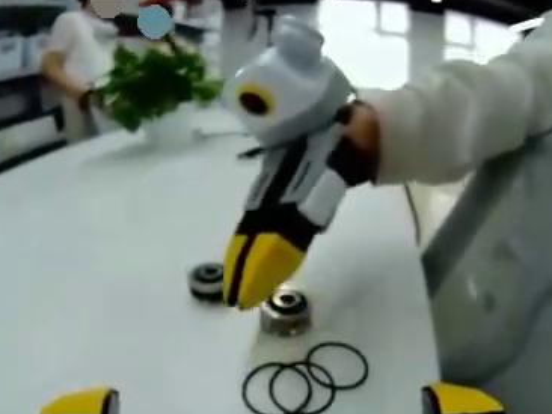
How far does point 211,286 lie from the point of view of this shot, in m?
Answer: 0.256 metres from the camera.
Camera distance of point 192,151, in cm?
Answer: Somewhere near 79.9 centimetres.
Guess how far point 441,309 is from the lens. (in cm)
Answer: Estimated at 30.3 centimetres.
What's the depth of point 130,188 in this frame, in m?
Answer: I'd say 0.545 metres.
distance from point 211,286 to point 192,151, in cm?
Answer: 60.5 centimetres
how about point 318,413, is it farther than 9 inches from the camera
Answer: No
